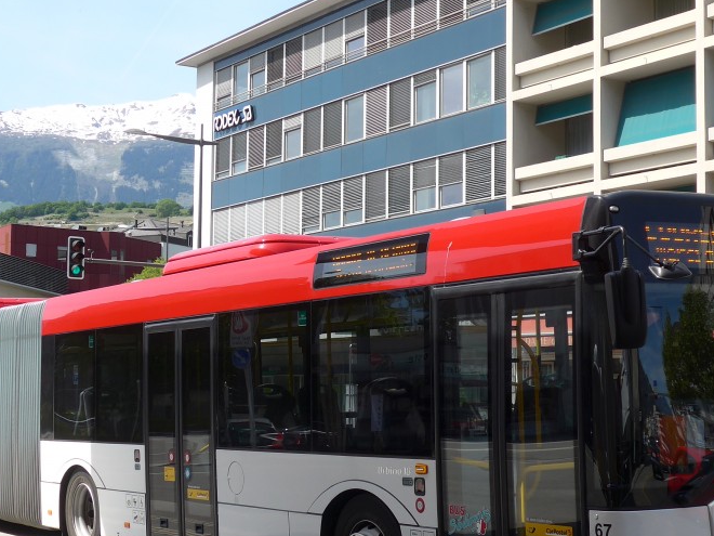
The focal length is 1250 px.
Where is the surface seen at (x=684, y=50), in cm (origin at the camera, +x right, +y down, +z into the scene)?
(833, -553, 3192)

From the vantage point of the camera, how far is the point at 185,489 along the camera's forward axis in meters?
11.9

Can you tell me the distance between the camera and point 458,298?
874 cm

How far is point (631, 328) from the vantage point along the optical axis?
278 inches

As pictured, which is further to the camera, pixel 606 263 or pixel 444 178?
pixel 444 178

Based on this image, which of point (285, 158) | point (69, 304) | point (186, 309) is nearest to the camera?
point (186, 309)

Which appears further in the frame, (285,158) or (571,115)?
(285,158)

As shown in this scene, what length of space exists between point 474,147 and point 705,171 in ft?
31.2

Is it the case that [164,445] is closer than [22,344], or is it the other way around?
[164,445]

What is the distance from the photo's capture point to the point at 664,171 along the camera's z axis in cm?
3252

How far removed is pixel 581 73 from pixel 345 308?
86.7 ft

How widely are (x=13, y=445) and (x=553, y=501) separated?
971 centimetres

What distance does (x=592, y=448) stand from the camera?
24.3 feet

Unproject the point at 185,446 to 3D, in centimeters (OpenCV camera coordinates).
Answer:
(-164, 171, 1189)

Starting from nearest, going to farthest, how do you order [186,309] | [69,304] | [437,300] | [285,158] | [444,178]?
[437,300] < [186,309] < [69,304] < [444,178] < [285,158]

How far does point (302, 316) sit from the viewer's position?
1038 cm

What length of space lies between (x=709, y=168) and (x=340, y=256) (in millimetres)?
22836

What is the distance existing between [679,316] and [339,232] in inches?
1489

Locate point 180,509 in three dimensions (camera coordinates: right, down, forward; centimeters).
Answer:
(-170, 232, 1194)

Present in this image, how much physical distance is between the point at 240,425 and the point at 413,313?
2.61 m

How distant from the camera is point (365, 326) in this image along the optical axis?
9639 millimetres

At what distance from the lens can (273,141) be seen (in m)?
48.6

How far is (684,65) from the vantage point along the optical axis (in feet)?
107
